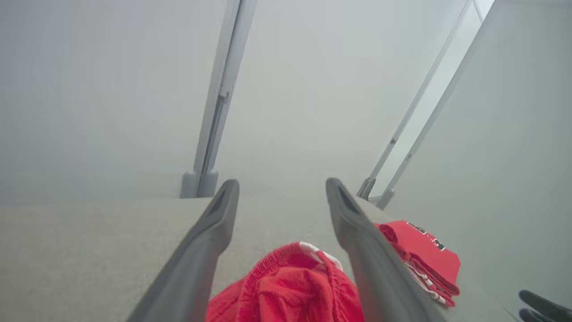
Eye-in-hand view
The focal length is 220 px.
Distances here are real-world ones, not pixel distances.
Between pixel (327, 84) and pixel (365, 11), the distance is twenty-seven centimetres.
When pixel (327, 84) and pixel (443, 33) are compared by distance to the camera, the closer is pixel (327, 84).
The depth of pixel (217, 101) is sixty-five centimetres.
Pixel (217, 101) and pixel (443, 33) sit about one hundred ten centimetres from each other.
